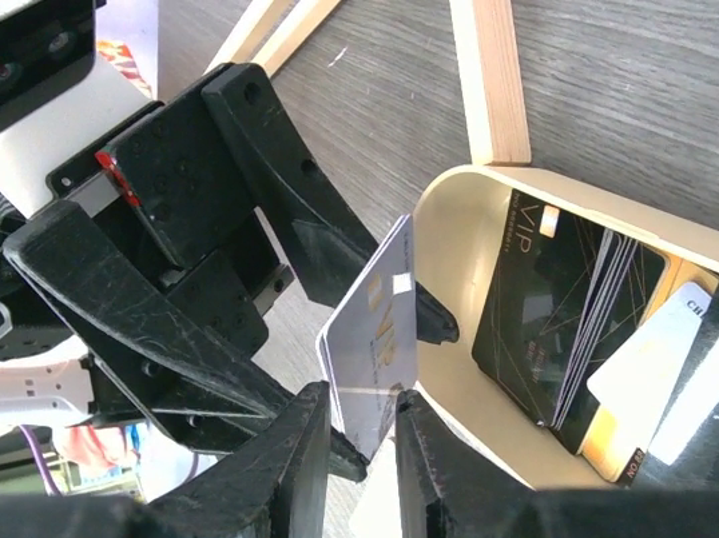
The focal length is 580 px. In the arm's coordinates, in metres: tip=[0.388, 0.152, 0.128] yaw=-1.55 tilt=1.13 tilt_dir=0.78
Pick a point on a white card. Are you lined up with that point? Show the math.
White card: pixel (369, 337)
Spot straight below the gripper: (599, 351)
Error right in the picture ≈ -0.017 m
Error up in the picture ≈ 0.012 m
Picture right, in the arm's axes = (cos(yaw), sin(yaw)) = (cos(-1.55), sin(-1.55)) = (0.021, -1.000)
Picture up, in the arm's axes = (-sin(yaw), cos(yaw)) = (1.000, 0.021)
Move = error right × picture right + error up × picture up = -0.017 × (0.021, -1.000) + 0.012 × (1.000, 0.021) = (0.012, 0.017) m
Goal = tip + move = (0.388, 0.152) + (0.012, 0.017) = (0.400, 0.169) m
Length of the move = √(0.012² + 0.017²) = 0.021 m
Lined up (within 0.02 m)? 0.021 ≥ 0.02, so no
